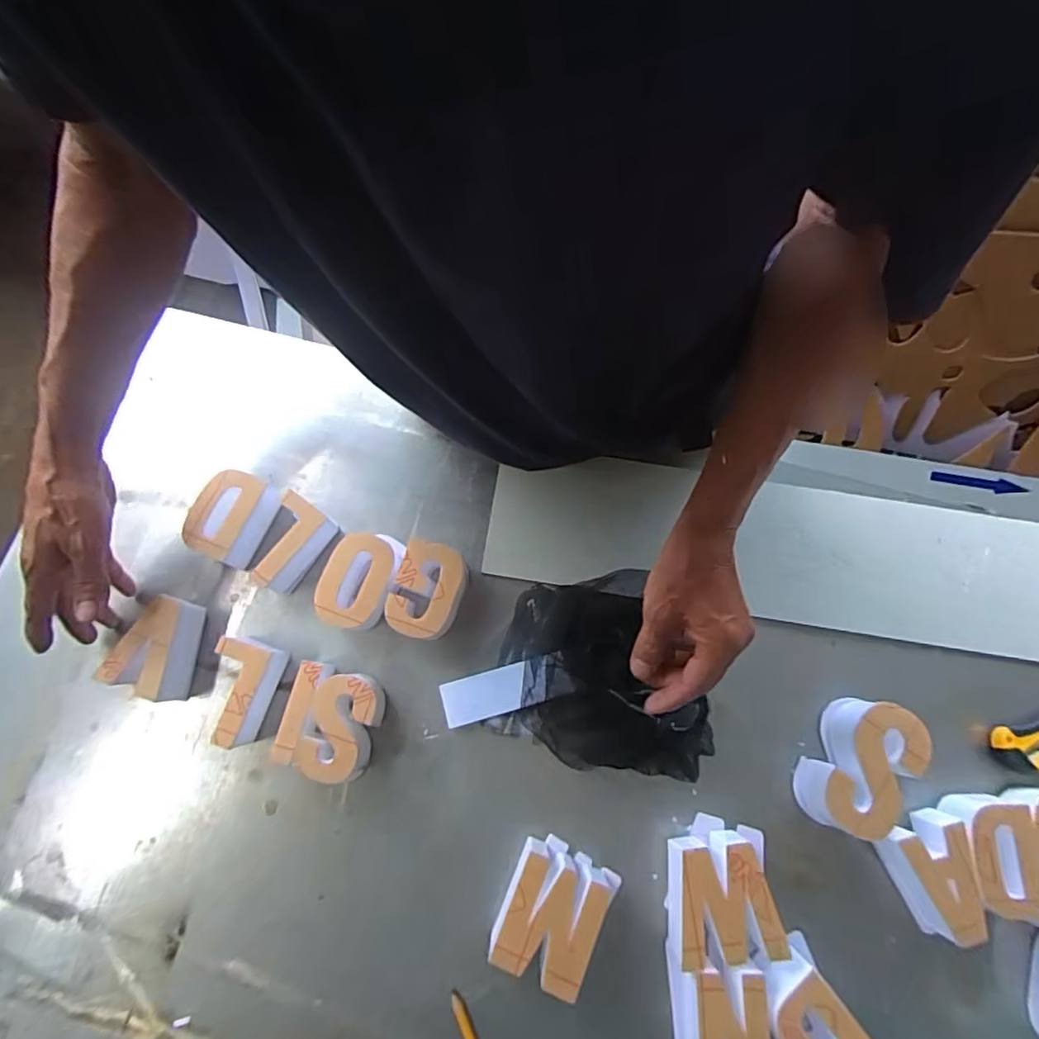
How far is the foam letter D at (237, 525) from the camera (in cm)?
54.4
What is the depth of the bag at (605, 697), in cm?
51.5
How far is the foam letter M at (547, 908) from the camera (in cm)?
46.3
